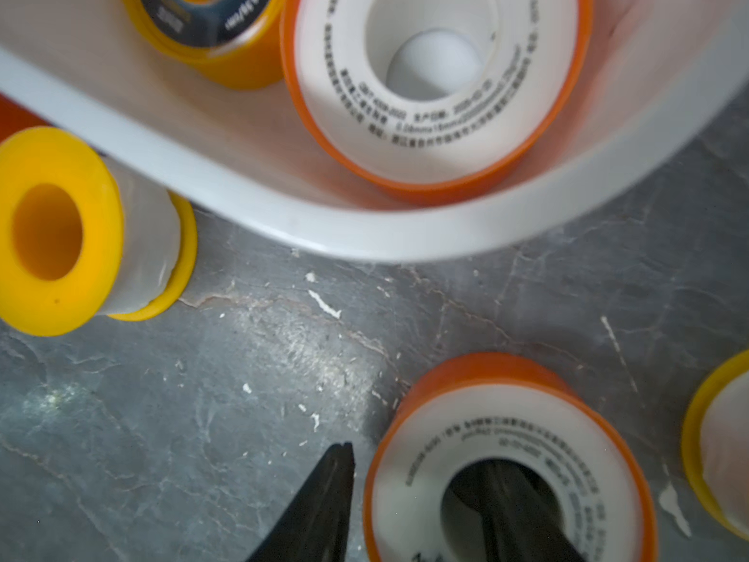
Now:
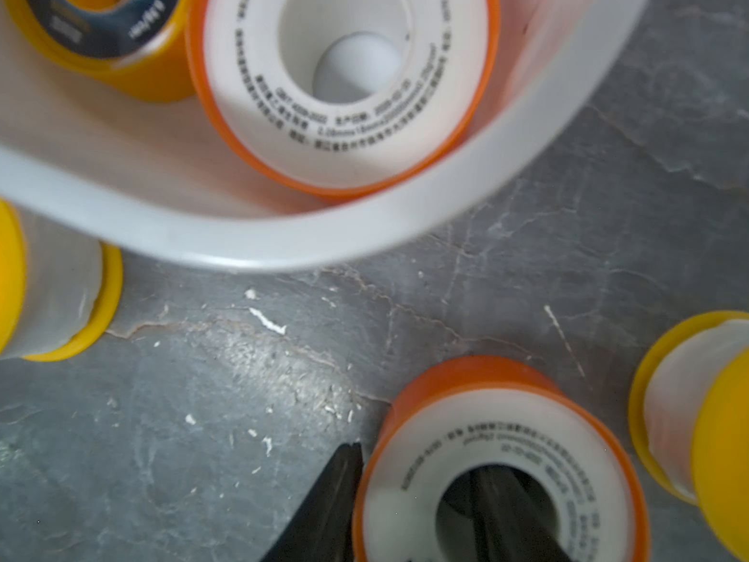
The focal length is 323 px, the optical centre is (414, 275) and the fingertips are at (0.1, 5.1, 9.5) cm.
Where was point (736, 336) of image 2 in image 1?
out of view
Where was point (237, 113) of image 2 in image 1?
[321, 105]
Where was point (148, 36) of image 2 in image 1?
[242, 28]
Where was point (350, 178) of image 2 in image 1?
[423, 174]
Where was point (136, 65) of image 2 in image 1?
[228, 55]
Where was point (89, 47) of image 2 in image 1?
[188, 37]
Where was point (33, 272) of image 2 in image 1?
[127, 240]
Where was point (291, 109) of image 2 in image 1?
[372, 104]
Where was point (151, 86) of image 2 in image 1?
[239, 75]
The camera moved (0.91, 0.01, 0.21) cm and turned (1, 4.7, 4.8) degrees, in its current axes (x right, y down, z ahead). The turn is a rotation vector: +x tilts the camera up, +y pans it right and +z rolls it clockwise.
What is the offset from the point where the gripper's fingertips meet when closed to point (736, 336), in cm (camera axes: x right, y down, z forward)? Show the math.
Same point in image 1: out of view, so can't triangulate
Estimated depth ≈ 8.6 cm
Right of the camera = (x − centre x) × depth ÷ focal length = (736 − 414) × 8.6 ÷ 323 = 8.6 cm
Down from the camera = (y − centre y) × depth ÷ focal length = (336 − 275) × 8.6 ÷ 323 = 1.6 cm
Offset = (right, down, depth) − fingertips = (8.6, 1.6, 8.6) − (0.1, 5.1, 9.5) = (8.5, -3.5, -0.9) cm
Between the fingers? no
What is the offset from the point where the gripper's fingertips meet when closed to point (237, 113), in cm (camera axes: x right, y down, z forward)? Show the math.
Same point in image 1: (321, 105)
Lens distortion: small
Corrected for the turn = (321, 105) rotated by (-1, -4.7, -4.8) degrees = (278, 117)
Parallax in x = 278 − 237 = 41 px
Pixels from centre = 278 − 414 = -136 px
Depth = (focal length × move right − pixels from centre × move ahead) ÷ parallax = (323 × 0.91 − (-136) × 0.21) ÷ 41 = (293.93 − (-28.56)) ÷ 41 = 322.49 ÷ 41 = 7.9 cm
Right of the camera ≈ -4.3 cm
Down from the camera ≈ -3.7 cm
Offset = (right, down, depth) − fingertips = (-4.3, -3.7, 7.9) − (0.1, 5.1, 9.5) = (-4.4, -8.8, -1.6) cm
Between the fingers? no
